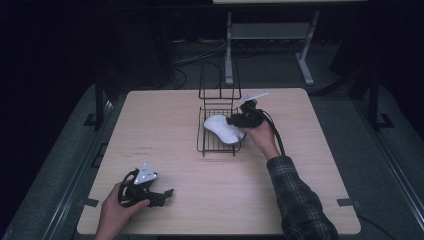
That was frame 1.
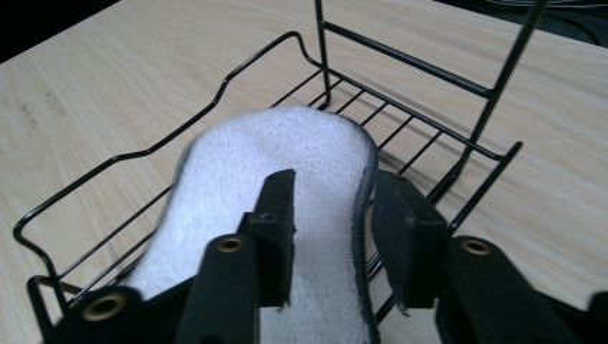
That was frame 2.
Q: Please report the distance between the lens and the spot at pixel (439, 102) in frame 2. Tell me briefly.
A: 21.9 centimetres from the camera.
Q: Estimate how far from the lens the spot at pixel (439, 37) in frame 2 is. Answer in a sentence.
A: I'd say 25.7 centimetres.
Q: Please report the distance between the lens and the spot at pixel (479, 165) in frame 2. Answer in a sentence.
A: The depth is 18.6 centimetres.
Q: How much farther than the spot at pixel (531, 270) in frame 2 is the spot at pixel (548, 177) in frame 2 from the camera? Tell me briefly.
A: Something like 2.5 centimetres.
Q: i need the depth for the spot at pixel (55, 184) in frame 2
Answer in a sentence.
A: It's 23.4 centimetres away.
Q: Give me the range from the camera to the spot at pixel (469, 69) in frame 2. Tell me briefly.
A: Roughly 23.2 centimetres.
